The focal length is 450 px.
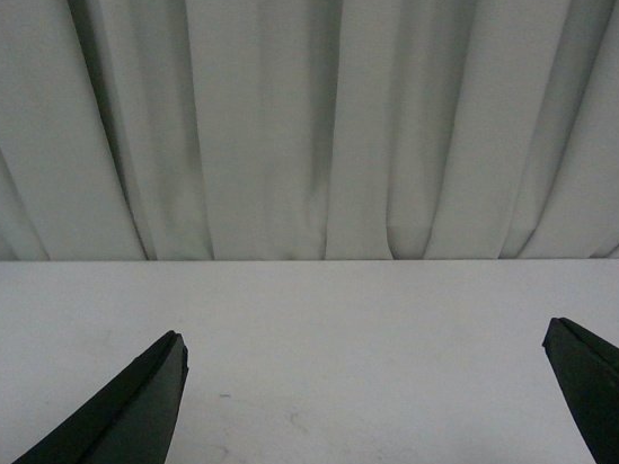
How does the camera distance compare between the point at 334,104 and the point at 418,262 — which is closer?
the point at 334,104

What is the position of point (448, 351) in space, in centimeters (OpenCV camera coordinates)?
(13.9, 12.1, 44.8)

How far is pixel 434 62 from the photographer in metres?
0.445

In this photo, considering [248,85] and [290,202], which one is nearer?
[248,85]

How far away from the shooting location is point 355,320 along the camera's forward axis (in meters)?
0.492

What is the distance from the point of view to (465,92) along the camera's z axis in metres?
0.439

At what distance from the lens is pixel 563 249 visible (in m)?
0.574

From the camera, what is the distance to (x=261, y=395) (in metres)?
0.404

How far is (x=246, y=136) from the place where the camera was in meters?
0.474

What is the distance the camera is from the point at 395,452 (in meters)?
0.354

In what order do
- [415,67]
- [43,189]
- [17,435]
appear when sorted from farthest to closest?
[43,189] → [415,67] → [17,435]

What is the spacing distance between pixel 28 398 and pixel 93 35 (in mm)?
351

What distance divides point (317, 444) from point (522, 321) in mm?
270

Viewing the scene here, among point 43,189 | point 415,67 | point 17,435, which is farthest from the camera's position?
point 43,189

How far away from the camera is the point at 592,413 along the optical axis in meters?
0.086

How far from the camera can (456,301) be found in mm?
518

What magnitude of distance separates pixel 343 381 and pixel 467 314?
0.171 metres

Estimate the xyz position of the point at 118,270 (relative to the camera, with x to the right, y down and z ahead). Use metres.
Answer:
(-0.246, 0.050, 0.577)

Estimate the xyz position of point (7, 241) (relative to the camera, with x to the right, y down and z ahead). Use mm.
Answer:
(-395, 13, 582)

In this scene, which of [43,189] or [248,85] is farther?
[43,189]

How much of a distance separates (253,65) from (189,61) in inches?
2.78

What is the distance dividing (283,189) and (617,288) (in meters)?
0.418

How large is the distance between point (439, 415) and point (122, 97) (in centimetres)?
42.8
